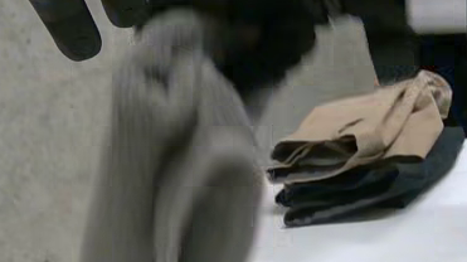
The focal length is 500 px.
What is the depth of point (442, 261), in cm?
46.6
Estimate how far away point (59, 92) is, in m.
0.738
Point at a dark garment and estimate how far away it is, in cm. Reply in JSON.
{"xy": [389, 184], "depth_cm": 57.9}
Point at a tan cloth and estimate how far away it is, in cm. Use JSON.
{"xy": [394, 121], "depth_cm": 63.4}
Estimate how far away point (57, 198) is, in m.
0.716
